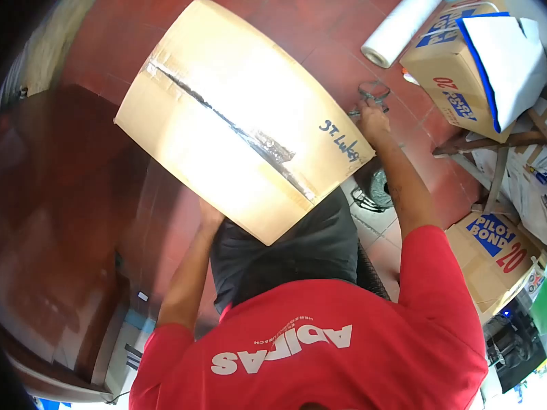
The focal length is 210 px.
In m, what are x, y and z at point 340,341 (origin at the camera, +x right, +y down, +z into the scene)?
(0.073, 0.157, 0.195)

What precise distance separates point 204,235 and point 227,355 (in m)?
0.28

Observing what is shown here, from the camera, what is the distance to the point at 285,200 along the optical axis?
0.39 metres

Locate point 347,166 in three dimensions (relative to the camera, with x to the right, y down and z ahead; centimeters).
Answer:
(12.9, -7.0, 35.1)

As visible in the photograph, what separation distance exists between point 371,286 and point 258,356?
0.47 meters

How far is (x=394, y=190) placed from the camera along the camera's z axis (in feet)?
1.09

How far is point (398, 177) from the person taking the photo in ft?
1.07

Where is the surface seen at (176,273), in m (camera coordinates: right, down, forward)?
(-0.207, 0.140, 0.390)

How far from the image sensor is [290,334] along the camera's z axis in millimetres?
211

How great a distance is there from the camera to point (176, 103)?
1.011 ft

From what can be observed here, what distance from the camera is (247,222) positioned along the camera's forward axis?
417 mm

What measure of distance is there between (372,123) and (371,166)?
0.13m

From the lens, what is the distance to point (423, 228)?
23.9 cm

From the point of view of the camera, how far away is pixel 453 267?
17.4 cm

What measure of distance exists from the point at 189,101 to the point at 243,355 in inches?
15.28

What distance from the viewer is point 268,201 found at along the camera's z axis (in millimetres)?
397

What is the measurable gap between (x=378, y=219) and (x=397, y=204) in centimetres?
43.8

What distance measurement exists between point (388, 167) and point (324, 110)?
174 millimetres
